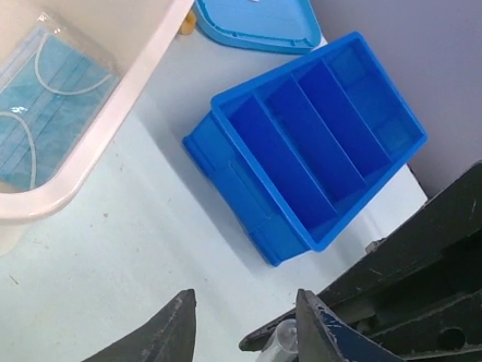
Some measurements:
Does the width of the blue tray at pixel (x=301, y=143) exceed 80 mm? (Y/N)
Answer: Y
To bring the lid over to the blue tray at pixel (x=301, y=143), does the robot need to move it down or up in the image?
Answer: Down
